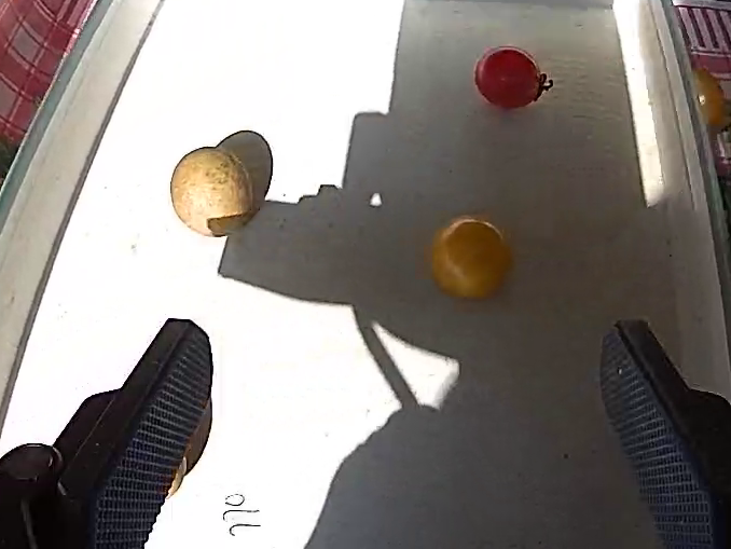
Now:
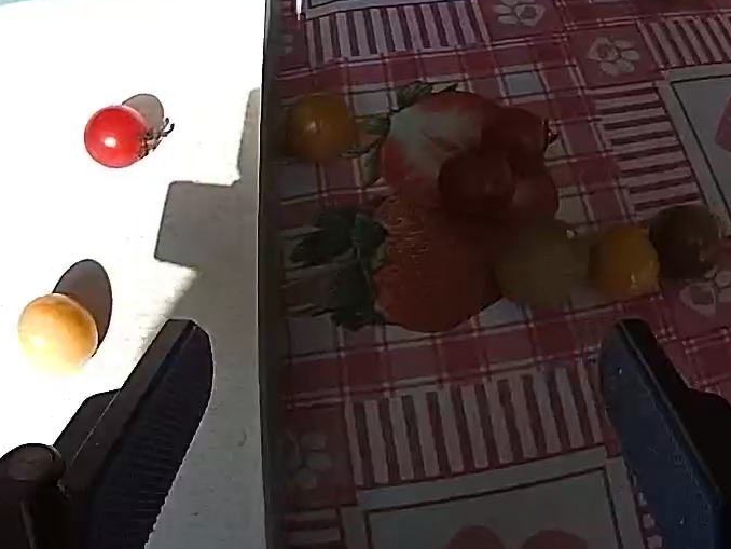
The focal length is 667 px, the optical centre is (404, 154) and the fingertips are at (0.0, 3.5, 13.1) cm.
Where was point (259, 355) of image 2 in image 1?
[722, 299]
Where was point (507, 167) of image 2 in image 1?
out of view
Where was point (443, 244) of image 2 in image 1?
out of view
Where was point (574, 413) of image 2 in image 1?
out of view
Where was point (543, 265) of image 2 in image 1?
out of view
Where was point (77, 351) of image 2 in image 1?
[493, 279]
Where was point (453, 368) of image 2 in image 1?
out of view
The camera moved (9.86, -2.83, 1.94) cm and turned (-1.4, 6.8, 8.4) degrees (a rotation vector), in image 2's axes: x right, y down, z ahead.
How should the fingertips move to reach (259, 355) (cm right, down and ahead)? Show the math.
In image 1: (722, 299)
Lens distortion: too large to triangulate
Depth: about 14.2 cm
Right of the camera: about -3.3 cm
Down from the camera: about 4.5 cm
From the fingertips = (right, down, depth) - fingertips = (-3.3, 4.5, 14.2) - (0.0, 3.5, 13.1) = (-3.3, 1.0, 1.1) cm
If I closed now, would that point be between the fingertips? maybe
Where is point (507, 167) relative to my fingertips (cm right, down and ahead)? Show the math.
In image 1: out of view, so can't triangulate
Depth: about 19.0 cm
Right of the camera = (x - centre x) * depth / focal length = (507 - 404) * 19.0 / 667 = 2.9 cm
Down from the camera = (y - centre y) * depth / focal length = (167 - 154) * 19.0 / 667 = 0.4 cm
From the fingertips = (right, down, depth) - fingertips = (2.9, 0.4, 19.0) - (0.0, 3.5, 13.1) = (2.9, -3.1, 5.9) cm
If I closed now, would that point be between the fingertips? no
